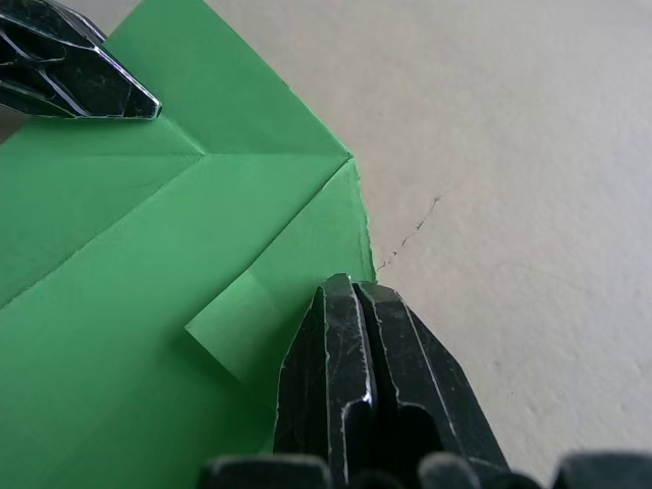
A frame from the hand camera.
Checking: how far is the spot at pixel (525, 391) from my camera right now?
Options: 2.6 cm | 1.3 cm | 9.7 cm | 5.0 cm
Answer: 9.7 cm
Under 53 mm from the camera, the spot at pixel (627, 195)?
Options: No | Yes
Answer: No
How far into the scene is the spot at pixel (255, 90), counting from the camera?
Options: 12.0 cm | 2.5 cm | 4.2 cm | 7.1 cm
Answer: 12.0 cm
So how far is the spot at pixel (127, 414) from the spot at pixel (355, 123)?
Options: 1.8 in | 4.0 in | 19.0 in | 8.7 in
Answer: 4.0 in
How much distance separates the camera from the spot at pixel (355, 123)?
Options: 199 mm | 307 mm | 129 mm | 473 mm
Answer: 129 mm
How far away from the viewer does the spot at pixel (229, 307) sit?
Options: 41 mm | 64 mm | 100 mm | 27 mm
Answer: 100 mm
